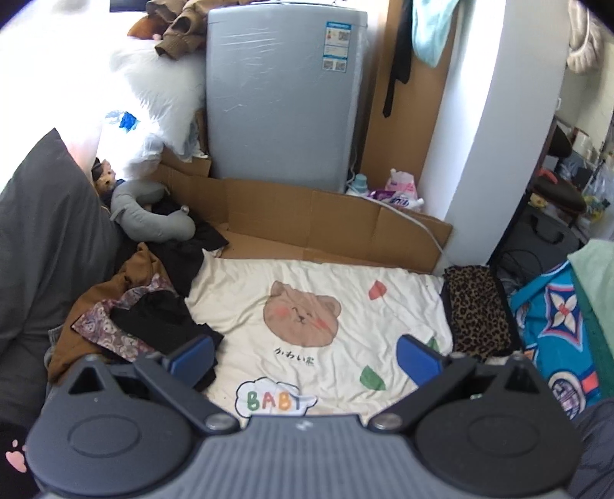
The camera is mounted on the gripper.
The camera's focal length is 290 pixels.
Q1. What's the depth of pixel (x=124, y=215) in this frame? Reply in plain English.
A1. Measured from the camera, pixel (x=124, y=215) is 67.0cm away.

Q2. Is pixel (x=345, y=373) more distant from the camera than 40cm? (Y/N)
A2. Y

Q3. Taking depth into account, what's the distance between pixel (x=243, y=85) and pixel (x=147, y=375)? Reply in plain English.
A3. The direct distance between pixel (x=243, y=85) and pixel (x=147, y=375) works out to 82.6cm.

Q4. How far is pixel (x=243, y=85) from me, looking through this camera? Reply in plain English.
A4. Seen from the camera, pixel (x=243, y=85) lies at a depth of 67.0cm.

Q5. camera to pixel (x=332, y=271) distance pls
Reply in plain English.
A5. The camera's distance to pixel (x=332, y=271) comes out to 87.8cm.

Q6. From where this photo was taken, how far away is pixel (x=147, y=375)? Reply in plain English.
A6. Pixel (x=147, y=375) is at a depth of 7.6cm.

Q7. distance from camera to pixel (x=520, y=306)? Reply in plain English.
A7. Along the camera's viewing axis, pixel (x=520, y=306) is 70.7cm out.

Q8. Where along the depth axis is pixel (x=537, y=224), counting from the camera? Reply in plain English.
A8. In this image, the depth of pixel (x=537, y=224) is roughly 82.4cm.

